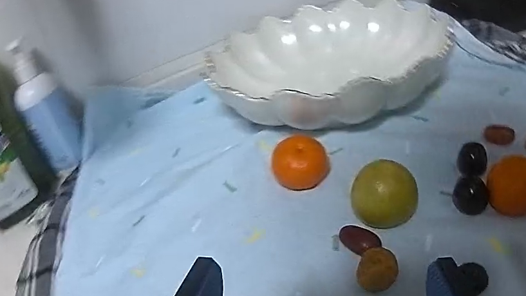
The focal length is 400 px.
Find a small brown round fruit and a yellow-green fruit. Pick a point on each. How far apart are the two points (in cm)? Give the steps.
Small brown round fruit: at (379, 269), depth ~ 23.3 cm
Yellow-green fruit: at (383, 196), depth ~ 26.3 cm
Gap across the image ~ 4.2 cm
Depth gap = 26.3 - 23.3 = 3.0 cm
Straight-line distance = sqrt(gap across the image**2 + depth gap**2) = sqrt(4.2**2 + 3.0**2) = 5.2 cm
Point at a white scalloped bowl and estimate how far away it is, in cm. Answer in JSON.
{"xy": [351, 62], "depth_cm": 50.3}
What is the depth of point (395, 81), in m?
0.334
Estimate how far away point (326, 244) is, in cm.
27.6
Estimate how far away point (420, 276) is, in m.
0.239
